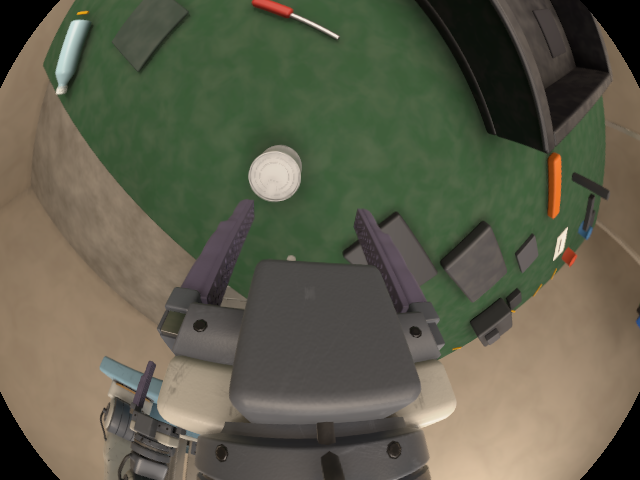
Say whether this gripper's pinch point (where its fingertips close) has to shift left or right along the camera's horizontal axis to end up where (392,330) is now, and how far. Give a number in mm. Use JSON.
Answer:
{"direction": "right", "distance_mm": 25}

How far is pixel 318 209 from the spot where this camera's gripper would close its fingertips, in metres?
0.219

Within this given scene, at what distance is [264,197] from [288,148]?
8.8 cm

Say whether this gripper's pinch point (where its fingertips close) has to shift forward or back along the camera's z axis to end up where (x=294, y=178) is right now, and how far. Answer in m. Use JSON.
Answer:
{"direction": "forward", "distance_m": 0.121}

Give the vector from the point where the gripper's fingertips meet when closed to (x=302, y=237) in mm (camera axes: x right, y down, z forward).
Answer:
(-22, 16, 247)

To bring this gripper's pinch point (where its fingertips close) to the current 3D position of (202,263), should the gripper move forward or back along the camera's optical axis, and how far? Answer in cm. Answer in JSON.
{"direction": "back", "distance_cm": 7.8}

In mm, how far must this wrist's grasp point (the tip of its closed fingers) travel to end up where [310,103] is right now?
221

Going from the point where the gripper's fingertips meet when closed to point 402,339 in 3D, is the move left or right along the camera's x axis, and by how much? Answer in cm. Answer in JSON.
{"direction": "right", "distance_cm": 2.7}

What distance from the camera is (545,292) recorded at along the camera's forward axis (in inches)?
52.35

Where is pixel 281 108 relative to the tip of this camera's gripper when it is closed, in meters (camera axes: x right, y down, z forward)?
(-0.048, -0.182, 0.117)

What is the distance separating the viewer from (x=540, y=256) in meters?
0.521

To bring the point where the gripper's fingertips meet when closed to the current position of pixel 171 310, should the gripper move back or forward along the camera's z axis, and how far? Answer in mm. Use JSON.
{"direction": "back", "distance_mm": 104}

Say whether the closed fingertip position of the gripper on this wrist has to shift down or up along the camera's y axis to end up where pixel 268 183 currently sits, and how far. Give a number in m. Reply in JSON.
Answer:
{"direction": "up", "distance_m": 0.058}

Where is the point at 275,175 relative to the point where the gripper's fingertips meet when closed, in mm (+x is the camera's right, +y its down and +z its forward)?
(-50, -69, 117)

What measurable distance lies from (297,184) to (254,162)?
0.224 feet

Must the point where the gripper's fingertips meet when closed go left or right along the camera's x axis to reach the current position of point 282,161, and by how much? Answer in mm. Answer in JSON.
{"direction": "left", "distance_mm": 39}

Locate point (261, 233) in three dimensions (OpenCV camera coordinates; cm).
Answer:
(-11.4, -1.3, 40.4)

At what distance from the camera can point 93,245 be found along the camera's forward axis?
1.172m

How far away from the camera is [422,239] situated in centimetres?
43.4

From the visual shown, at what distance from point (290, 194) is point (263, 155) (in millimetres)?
68
